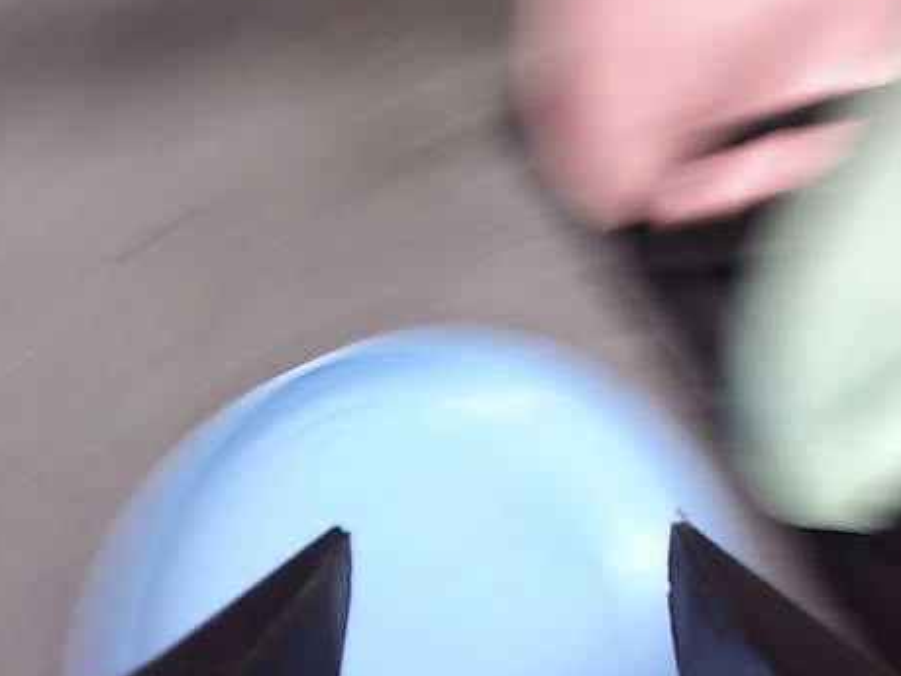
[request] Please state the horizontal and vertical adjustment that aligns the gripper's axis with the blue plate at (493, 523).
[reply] Left: 0.6 centimeters, down: 9.5 centimeters
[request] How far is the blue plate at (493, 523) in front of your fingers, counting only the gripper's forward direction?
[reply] 15.5 centimeters
